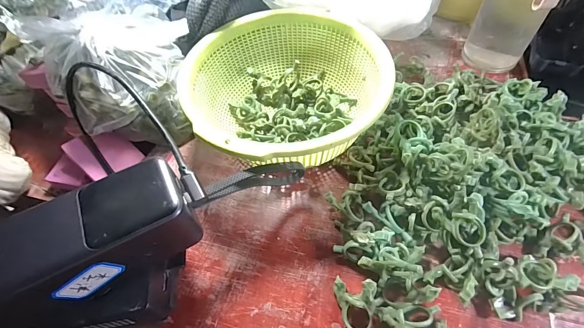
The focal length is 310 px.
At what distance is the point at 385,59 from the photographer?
29.2cm

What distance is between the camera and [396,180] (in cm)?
27.3

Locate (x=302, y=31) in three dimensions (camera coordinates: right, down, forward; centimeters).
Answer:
(1.2, -15.1, 35.5)

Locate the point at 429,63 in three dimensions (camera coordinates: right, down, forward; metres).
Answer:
(0.178, -0.130, 0.399)

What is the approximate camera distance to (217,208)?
0.300 metres

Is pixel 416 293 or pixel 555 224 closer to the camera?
pixel 416 293

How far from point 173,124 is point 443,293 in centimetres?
30.1

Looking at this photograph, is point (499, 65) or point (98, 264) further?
point (499, 65)

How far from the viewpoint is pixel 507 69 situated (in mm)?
379

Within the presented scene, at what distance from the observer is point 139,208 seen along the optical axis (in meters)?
0.194

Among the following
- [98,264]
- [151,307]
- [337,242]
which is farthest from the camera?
[337,242]

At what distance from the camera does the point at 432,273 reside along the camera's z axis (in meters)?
0.242

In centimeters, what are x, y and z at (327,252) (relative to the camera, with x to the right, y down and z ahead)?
(3.1, 7.7, 26.7)

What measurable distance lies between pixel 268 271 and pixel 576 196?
0.866 feet

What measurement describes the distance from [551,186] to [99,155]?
440mm

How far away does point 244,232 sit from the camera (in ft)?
0.930

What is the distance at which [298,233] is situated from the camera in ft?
0.919

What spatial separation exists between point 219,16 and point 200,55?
0.198 ft

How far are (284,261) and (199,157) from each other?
0.491ft

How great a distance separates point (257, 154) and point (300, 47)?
0.620 feet

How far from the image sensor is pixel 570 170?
248 millimetres

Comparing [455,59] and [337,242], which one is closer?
[337,242]

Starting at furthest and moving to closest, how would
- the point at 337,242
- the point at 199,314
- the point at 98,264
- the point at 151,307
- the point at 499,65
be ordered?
the point at 499,65 → the point at 337,242 → the point at 199,314 → the point at 151,307 → the point at 98,264
